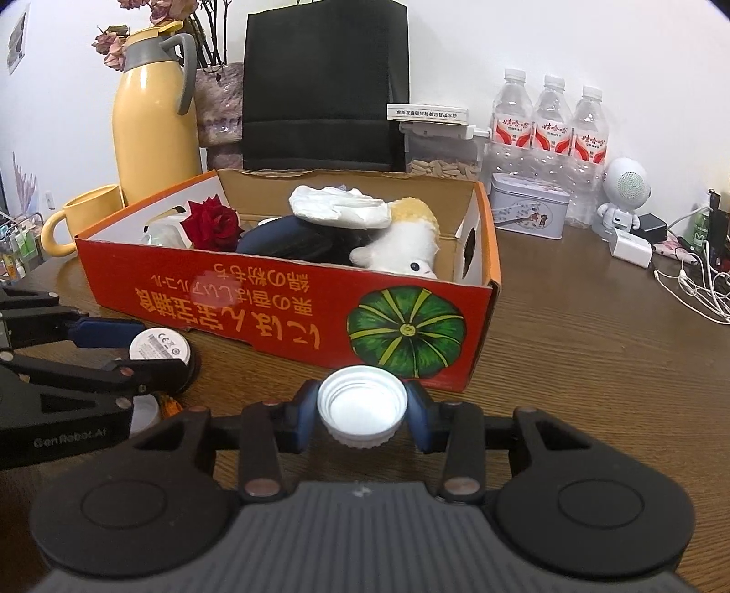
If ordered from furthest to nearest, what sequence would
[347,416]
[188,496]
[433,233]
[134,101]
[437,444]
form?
[134,101] → [433,233] → [347,416] → [437,444] → [188,496]

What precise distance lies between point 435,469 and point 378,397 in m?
0.057

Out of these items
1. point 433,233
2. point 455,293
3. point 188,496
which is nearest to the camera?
point 188,496

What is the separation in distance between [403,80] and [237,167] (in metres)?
0.315

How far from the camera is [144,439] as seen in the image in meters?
0.067

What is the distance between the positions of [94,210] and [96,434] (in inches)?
16.28

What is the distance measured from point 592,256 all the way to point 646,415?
0.874ft

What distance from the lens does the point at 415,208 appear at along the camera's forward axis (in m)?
0.273

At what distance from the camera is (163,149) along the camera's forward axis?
0.385 metres

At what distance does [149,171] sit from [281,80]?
237 millimetres

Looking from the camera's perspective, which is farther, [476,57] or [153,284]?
[476,57]

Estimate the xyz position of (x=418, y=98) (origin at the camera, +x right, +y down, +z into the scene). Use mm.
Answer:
(85, -336, 469)

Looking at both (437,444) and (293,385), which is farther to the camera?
(293,385)

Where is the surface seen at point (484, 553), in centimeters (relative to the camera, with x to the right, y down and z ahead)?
(1.8, 3.7, 3.9)

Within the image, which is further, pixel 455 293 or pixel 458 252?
pixel 458 252

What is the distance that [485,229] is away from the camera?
20.8 centimetres

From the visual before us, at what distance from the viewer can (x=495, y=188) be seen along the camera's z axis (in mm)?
395

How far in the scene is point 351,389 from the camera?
0.125 meters

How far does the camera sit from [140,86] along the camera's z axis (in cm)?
32.5

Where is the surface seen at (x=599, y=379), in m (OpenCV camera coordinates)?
(0.160, 0.049, 0.188)

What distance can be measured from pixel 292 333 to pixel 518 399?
136 millimetres

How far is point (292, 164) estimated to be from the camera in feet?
1.589

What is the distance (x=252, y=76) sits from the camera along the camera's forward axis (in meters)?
0.429
